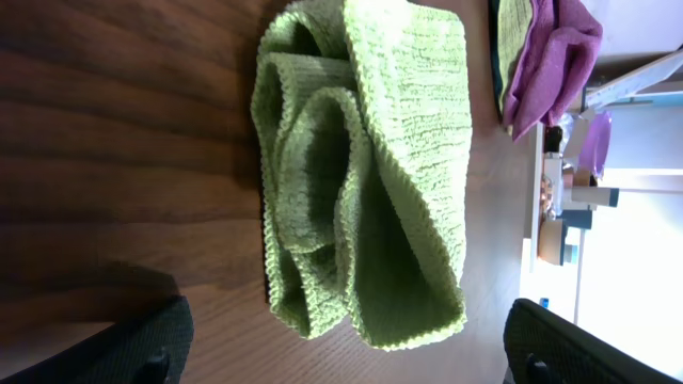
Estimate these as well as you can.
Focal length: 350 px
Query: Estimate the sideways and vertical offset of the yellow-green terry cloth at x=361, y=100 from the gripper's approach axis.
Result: right by 0.6 cm, up by 5.2 cm
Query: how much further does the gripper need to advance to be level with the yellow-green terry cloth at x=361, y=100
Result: 3.0 cm
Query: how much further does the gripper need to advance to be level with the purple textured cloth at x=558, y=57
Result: 34.9 cm
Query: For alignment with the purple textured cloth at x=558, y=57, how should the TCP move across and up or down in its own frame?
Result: right by 24.4 cm, up by 3.9 cm
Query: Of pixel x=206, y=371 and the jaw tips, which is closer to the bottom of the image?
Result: pixel x=206, y=371
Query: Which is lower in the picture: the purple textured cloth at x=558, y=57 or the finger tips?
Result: the finger tips
